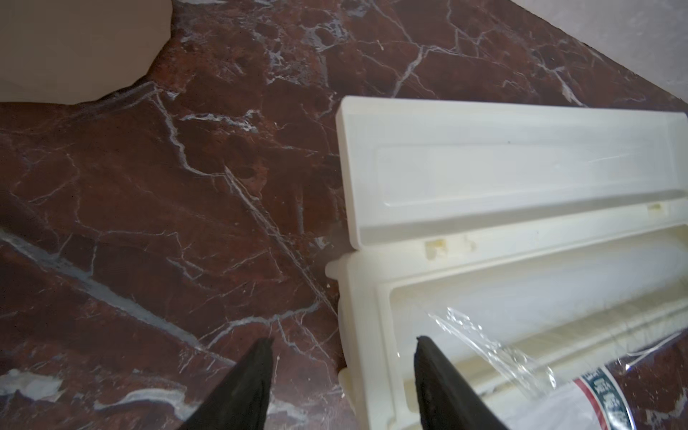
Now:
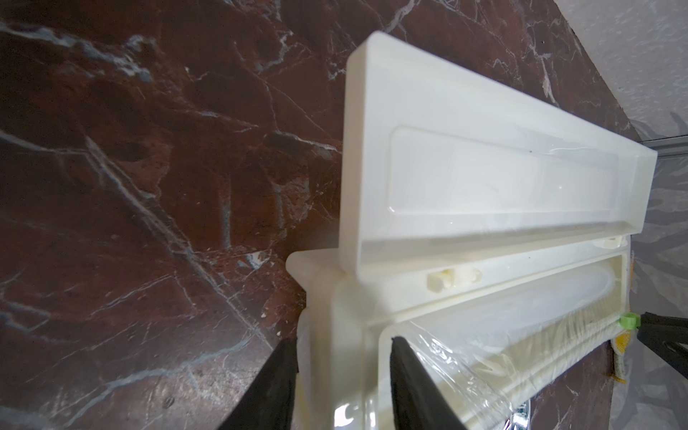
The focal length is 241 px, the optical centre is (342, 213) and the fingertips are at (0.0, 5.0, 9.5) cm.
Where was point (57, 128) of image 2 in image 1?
[212, 162]
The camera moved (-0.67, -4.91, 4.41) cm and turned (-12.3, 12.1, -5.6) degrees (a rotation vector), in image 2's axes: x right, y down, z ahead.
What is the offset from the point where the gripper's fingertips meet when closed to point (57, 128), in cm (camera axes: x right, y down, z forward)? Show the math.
In image 1: (212, 162)
Lens distortion: small
With the camera's turn undone = (212, 162) rotated by (12.3, -12.1, 5.6) degrees = (131, 71)
Shift in x = 131 − 57 = 74 px
Pixels from centre = 131 − 342 = -211 px
Depth = (focal length × move right − pixels from centre × move ahead) ÷ shift = (241 × (-0.67) − (-211) × 4.41) ÷ 74 = (-161.47 − (-930.51)) ÷ 74 = 769.04 ÷ 74 = 10.4 cm
Right of the camera ≈ -12.4 cm
Down from the camera ≈ -3.5 cm
From the fingertips = (right, down, depth) − fingertips = (-12.4, -3.5, 10.4) − (0.0, 5.0, 9.5) = (-12.4, -8.5, 0.9) cm
Would closing now pinch that exact spot? no
